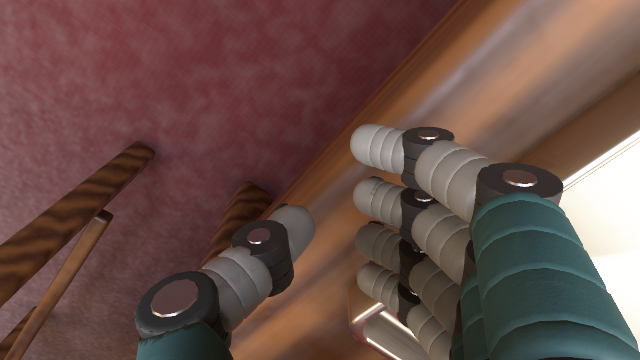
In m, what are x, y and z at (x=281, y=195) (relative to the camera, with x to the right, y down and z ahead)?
(-0.070, 0.028, 0.605)

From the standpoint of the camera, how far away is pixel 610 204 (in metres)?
0.188

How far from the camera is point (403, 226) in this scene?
12.0 cm

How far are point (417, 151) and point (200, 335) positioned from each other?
80 millimetres

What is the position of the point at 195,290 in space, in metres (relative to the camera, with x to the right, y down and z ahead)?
(-0.036, 0.032, 0.097)

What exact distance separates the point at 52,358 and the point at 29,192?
2.275ft

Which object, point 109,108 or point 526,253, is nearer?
point 526,253

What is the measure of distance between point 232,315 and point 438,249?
6.6 cm

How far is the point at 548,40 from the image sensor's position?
0.507ft

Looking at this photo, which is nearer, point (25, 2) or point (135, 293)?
point (25, 2)

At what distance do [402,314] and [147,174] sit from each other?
0.783 m

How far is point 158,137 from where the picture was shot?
73.7cm

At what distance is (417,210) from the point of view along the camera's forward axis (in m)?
0.112

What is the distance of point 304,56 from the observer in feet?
2.139

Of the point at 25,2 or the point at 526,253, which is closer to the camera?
the point at 526,253

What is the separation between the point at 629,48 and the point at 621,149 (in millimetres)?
53

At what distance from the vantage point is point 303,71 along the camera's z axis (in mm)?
666

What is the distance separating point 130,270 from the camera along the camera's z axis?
3.059ft

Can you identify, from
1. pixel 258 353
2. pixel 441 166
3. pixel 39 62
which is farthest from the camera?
pixel 39 62

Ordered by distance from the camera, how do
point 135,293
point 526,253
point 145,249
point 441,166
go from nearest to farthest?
point 526,253 → point 441,166 → point 145,249 → point 135,293

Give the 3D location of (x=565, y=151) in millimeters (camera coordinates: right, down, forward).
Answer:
(118, -14, 160)

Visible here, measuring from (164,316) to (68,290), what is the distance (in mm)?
1159

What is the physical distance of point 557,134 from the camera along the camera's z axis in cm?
17.0
